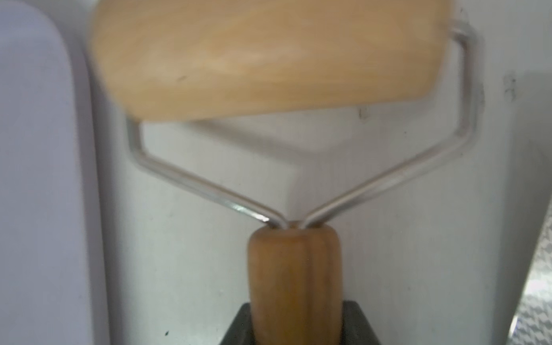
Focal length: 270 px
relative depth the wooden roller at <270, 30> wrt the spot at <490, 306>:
-2.4 centimeters.
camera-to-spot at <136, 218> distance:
11.3 centimeters.
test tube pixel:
No test tube visible.
